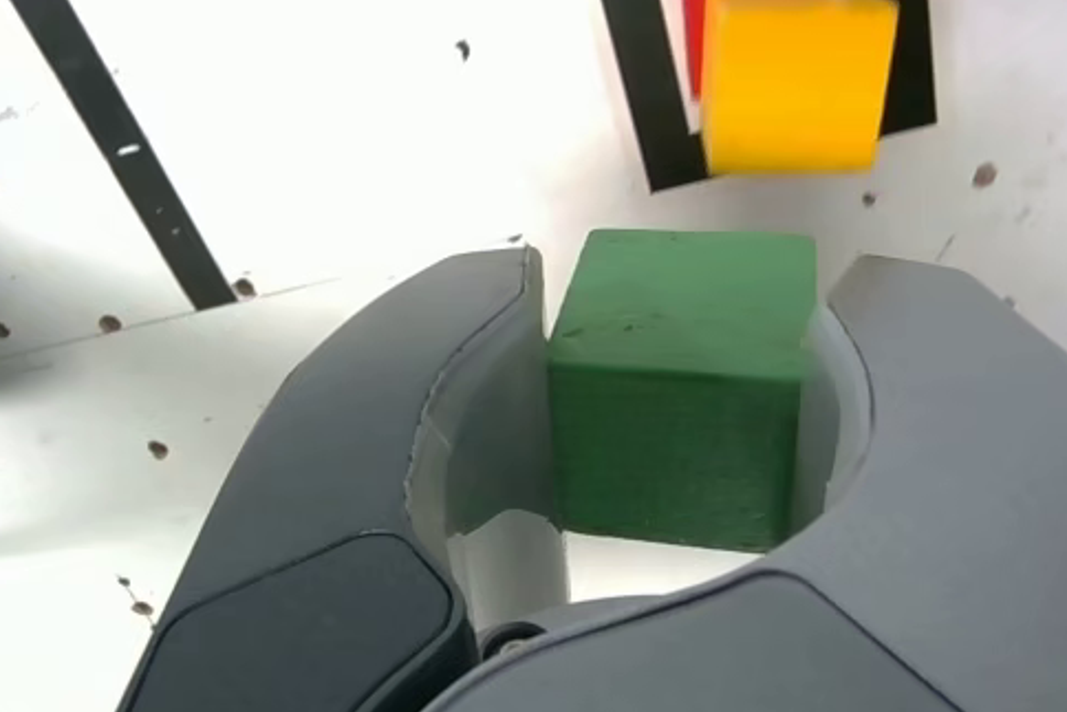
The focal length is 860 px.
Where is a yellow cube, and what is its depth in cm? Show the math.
Location: (796, 45)
Edge pixels: (704, 74), (887, 74)
Size in the image = 887 - 704 = 183 px
Real size ≈ 4.2 cm
Depth = focal length · real size / size in the image = 860 · 4.2 / 183 = 19.7 cm
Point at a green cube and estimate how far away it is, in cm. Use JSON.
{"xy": [644, 446], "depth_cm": 12.2}
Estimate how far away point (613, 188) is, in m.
0.306
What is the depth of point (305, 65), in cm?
29.2
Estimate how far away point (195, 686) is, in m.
0.065
